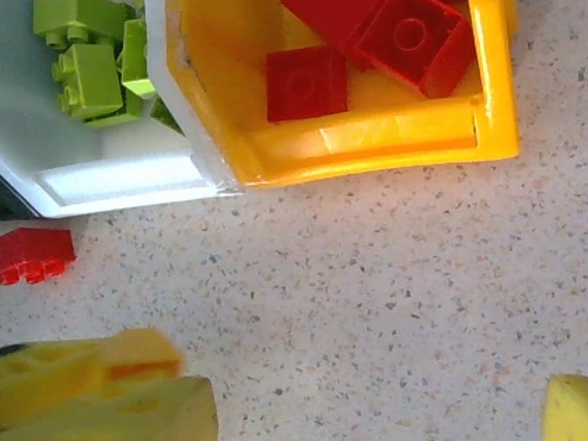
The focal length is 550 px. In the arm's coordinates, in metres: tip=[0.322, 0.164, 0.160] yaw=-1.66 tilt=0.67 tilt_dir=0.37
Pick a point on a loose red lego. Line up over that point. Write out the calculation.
Loose red lego: at (27, 254)
Going straight down, the gripper lands at: (494, 327)
Gap right in the picture: about -0.237 m
Gap up in the picture: about 0.034 m
Picture right, in the arm's axes = (cos(yaw), sin(yaw)) = (cos(-1.66), sin(-1.66)) = (-0.089, -0.996)
Picture up, in the arm's axes = (-sin(yaw), cos(yaw)) = (0.996, -0.089)
Move = gap right * picture right + gap up * picture up = -0.237 * (-0.089, -0.996) + 0.034 * (0.996, -0.089) = (0.055, 0.233) m
Target = tip + move = (0.322, 0.164) + (0.055, 0.233) = (0.377, 0.397) m
Distance to move = sqrt(0.055^2 + 0.233^2) = 0.239 m
Lined up already (within 0.02 m)? 0.239 >= 0.02, so no
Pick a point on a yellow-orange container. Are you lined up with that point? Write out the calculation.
Yellow-orange container: at (339, 147)
Going straight down, the gripper lands at: (494, 327)
Gap right in the picture: about -0.054 m
Gap up in the picture: about 0.074 m
Picture right, in the arm's axes = (cos(yaw), sin(yaw)) = (cos(-1.66), sin(-1.66)) = (-0.089, -0.996)
Picture up, in the arm's axes = (-sin(yaw), cos(yaw)) = (0.996, -0.089)
Move = gap right * picture right + gap up * picture up = -0.054 * (-0.089, -0.996) + 0.074 * (0.996, -0.089) = (0.079, 0.047) m
Target = tip + move = (0.322, 0.164) + (0.079, 0.047) = (0.401, 0.211) m
Distance to move = sqrt(0.079^2 + 0.047^2) = 0.092 m
Lined up (within 0.02 m)? 0.092 >= 0.02, so no
